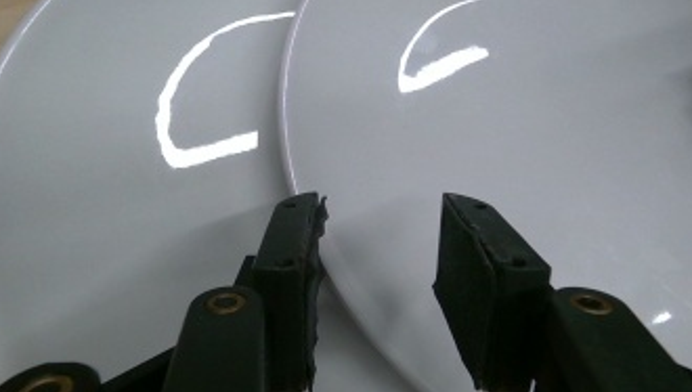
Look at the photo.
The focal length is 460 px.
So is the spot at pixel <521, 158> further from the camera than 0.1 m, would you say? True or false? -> True
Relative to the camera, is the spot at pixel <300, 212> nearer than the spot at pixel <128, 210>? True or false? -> True
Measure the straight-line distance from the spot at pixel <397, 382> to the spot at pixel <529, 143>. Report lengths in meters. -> 0.102 m
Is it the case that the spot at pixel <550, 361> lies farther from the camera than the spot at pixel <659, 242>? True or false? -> False
